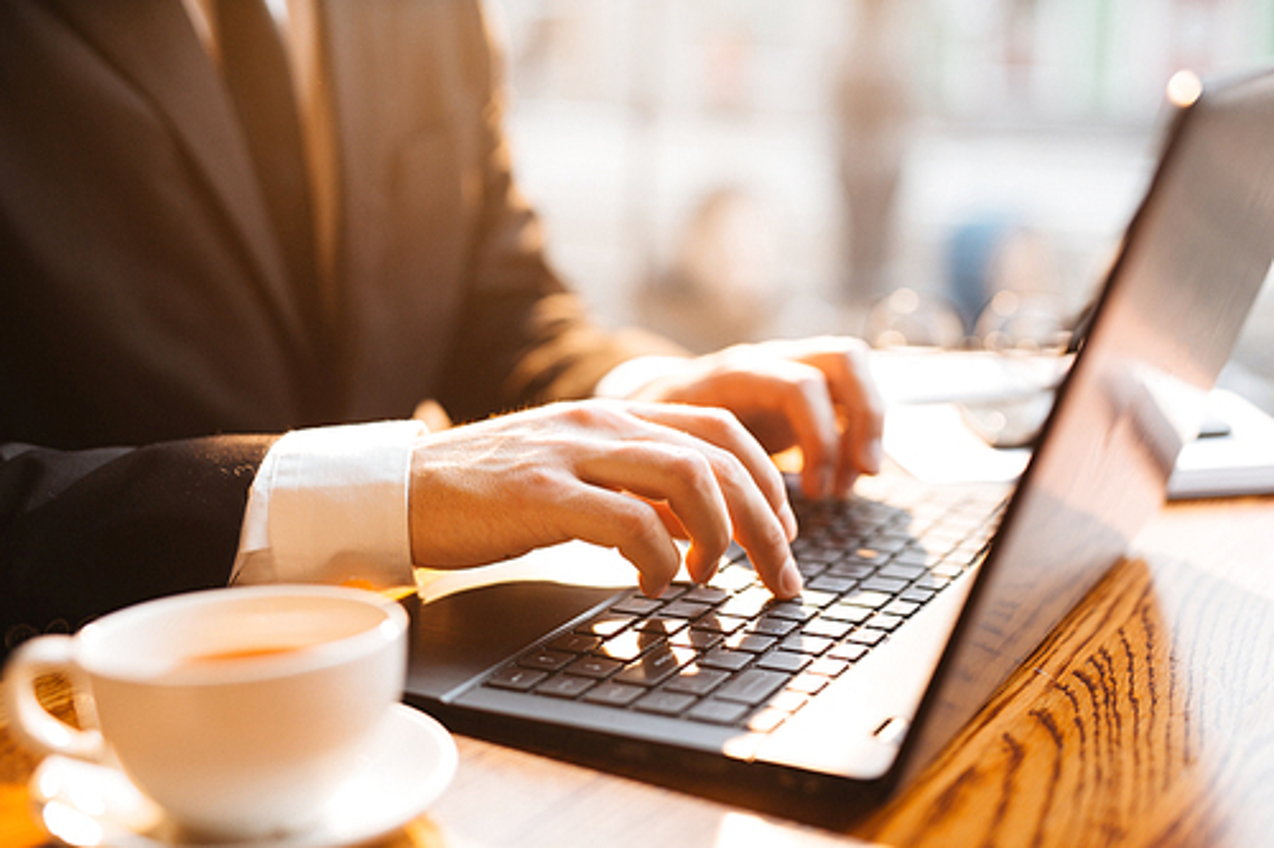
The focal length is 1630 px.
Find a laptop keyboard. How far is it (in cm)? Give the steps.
Location: (765, 632)
Endpoints: (485, 683), (1000, 510)
Size in the image = √((1000 − 485)² + (683 − 510)²) = 543 px
Physical size ≈ 20.4 cm
Depth = focal length × physical size / size in the image = 1630 × 20.4 / 543 = 61.2 cm
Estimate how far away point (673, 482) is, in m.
0.620
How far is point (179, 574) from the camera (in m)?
0.639
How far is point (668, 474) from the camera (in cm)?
62.1
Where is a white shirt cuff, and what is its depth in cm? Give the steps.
Location: (332, 508)
Endpoints: (233, 581), (424, 429)
Size in the image = √((424 − 233)² + (581 − 429)²) = 244 px
Physical size ≈ 9.6 cm
Depth = focal length × physical size / size in the image = 1630 × 9.6 / 244 = 64.1 cm
